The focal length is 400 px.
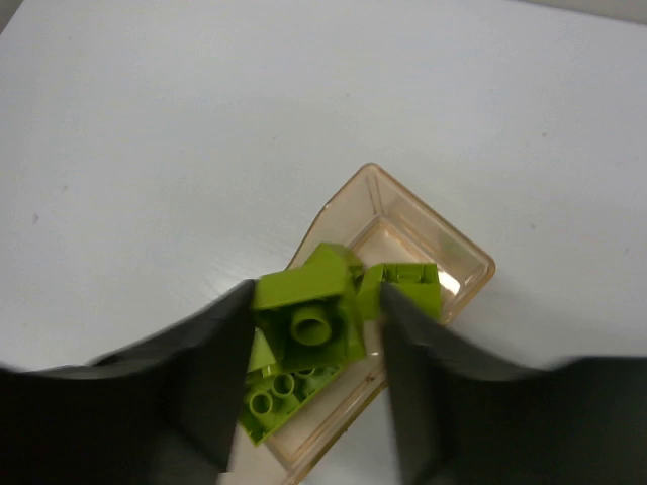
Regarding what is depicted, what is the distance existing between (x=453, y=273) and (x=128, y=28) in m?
0.340

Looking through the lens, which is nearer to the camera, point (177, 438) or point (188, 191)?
point (177, 438)

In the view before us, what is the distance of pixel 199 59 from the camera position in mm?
318

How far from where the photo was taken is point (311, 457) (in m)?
0.226

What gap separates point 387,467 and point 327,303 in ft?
0.435

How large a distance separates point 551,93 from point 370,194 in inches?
5.73

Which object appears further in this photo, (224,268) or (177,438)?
(224,268)

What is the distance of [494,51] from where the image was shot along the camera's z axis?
27.0 centimetres

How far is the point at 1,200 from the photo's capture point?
320 mm

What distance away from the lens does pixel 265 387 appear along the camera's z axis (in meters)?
0.218

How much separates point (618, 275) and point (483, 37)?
0.585ft

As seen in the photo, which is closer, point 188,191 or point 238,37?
point 188,191

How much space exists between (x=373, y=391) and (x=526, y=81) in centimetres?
22.2

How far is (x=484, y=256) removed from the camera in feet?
0.748

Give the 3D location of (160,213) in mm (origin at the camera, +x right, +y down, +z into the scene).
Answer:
(-125, -19, 288)

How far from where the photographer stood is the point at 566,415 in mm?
33

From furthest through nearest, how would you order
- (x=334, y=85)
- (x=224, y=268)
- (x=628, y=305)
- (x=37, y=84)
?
(x=37, y=84), (x=334, y=85), (x=224, y=268), (x=628, y=305)

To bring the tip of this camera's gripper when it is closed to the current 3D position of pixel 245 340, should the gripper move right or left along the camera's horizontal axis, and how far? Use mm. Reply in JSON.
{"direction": "left", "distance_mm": 21}

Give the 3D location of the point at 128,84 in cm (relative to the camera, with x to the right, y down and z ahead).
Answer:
(-16.9, -12.9, 32.6)

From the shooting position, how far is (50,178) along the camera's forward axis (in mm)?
316

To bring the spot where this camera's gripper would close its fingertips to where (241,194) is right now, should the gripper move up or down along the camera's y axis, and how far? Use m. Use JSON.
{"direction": "up", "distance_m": 0.051}

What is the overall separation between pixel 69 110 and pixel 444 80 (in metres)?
0.305

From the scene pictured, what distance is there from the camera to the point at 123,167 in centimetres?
30.5

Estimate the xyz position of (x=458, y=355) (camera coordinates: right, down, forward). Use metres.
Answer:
(0.025, 0.023, 0.079)

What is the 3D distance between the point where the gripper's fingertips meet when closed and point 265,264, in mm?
119

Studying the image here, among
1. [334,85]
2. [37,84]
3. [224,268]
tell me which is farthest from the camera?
[37,84]

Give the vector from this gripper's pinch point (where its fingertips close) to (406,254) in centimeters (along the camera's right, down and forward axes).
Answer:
(5.2, -1.0, 9.6)
